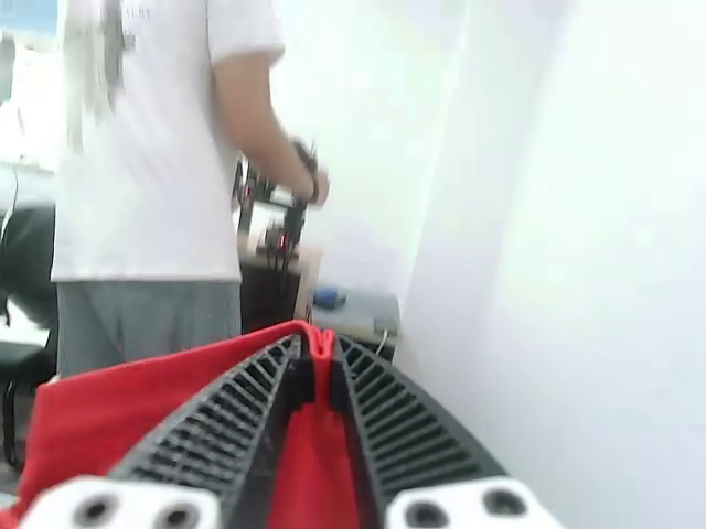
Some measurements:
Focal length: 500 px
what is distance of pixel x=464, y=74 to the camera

222 centimeters

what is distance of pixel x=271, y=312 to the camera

149 centimeters

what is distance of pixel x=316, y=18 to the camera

227 centimeters

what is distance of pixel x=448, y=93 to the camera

230 centimeters

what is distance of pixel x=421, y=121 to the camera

231 centimeters

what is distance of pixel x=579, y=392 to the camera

116 centimeters

